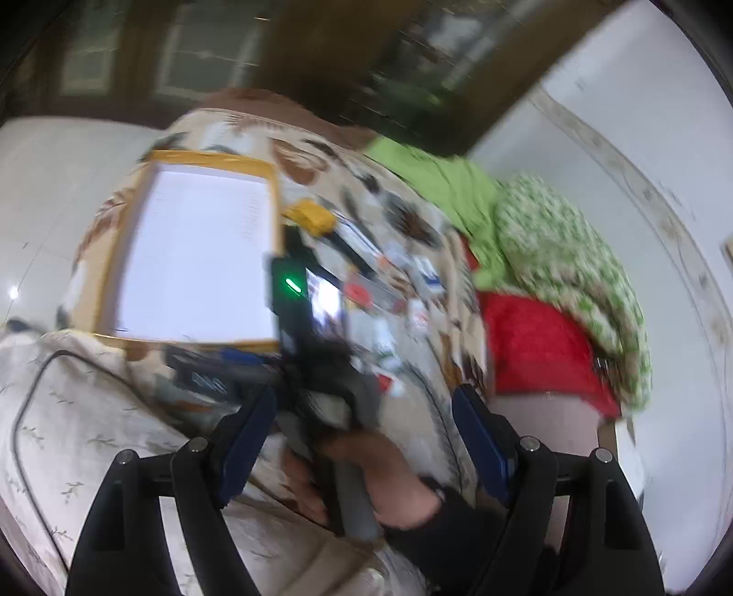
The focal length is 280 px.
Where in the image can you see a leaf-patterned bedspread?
[321,156]

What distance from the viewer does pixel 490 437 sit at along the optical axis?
0.079m

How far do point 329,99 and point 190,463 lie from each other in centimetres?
124.3

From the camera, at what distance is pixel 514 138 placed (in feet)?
3.177

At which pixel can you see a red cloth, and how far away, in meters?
(536, 344), 0.438 meters

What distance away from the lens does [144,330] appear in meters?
0.258

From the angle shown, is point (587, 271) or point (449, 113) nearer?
point (587, 271)

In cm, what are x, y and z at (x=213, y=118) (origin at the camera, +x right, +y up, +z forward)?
(-35.0, 44.6, 47.3)

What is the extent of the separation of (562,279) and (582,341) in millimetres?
133

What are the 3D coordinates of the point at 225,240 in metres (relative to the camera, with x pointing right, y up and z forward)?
(-0.202, 0.102, 0.368)

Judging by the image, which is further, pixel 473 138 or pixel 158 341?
pixel 473 138

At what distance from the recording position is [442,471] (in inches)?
14.47

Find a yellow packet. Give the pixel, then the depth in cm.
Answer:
(312, 216), 43.1 cm

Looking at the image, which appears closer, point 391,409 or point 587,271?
point 391,409

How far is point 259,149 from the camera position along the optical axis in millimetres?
479

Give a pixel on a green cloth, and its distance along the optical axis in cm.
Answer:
(440, 184), 62.8 cm

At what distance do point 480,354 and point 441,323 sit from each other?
0.087m

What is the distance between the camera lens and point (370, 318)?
44.3cm

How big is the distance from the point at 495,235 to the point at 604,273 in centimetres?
27.7

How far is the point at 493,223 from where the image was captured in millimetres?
604

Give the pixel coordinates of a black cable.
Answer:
(27, 403)

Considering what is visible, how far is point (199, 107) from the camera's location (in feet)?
1.588

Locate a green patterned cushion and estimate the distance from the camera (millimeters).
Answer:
(564, 275), 461 millimeters
